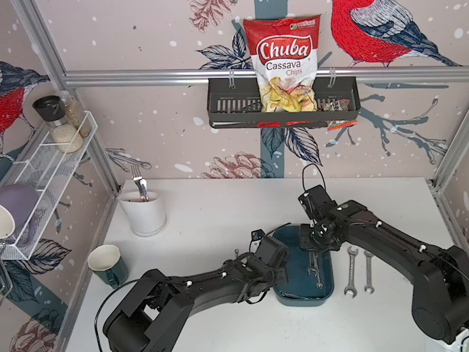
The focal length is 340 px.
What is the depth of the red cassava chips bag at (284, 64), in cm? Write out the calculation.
True size ≈ 16.1 cm
Endpoints: (252, 67), (316, 62)
Size in pixels = √((316 - 252)² + (67 - 62)²) = 64 px
Depth = focal length × true size / size in pixels = 340 × 16.1 / 64 = 85.5 cm
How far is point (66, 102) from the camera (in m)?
0.857
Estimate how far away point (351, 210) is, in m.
0.695
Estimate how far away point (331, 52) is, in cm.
94.7
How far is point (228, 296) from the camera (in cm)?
63.6
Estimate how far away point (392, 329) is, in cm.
90.3
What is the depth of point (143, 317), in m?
0.513
